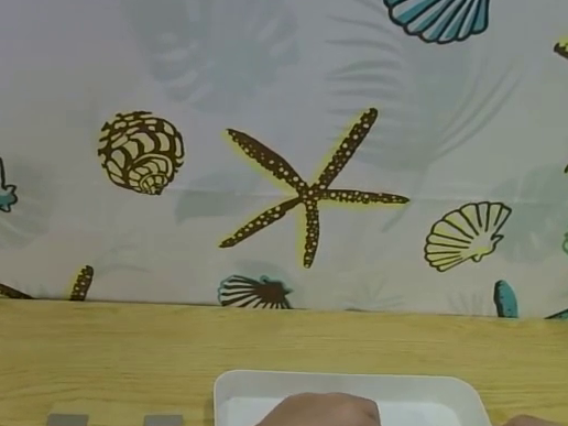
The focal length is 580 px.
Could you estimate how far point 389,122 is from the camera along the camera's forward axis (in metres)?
0.572

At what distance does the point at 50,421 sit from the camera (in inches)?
21.02

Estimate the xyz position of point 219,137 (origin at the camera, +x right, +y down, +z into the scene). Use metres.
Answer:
(-0.062, -0.079, 0.563)

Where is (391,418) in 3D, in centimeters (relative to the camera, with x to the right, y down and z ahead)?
(11.2, 23.8, 60.1)

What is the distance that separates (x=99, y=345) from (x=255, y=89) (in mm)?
347

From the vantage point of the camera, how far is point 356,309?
73.7 centimetres

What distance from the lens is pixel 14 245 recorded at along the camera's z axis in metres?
0.627

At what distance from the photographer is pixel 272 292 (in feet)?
2.299

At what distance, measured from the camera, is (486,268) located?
2.344 ft

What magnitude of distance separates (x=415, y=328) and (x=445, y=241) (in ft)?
0.444

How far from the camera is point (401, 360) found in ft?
2.218

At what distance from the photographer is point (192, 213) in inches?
24.43

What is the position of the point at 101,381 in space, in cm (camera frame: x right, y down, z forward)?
(-19.2, 19.5, 58.3)

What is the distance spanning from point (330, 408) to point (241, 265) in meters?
0.253

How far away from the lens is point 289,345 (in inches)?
26.36
